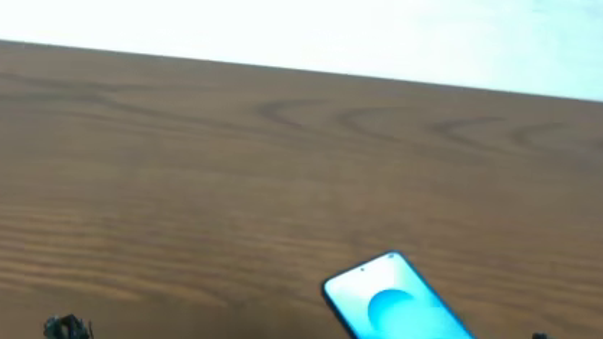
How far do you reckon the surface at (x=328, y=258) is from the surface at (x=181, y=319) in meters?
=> 0.122 m
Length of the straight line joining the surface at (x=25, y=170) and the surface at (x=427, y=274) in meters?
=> 0.358 m
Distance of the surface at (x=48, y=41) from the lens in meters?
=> 0.585 m
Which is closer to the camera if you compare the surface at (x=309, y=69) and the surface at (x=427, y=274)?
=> the surface at (x=427, y=274)
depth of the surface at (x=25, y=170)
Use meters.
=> 0.414 m
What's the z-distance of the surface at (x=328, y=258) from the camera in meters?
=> 0.371 m
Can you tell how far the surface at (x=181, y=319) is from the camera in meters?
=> 0.318 m
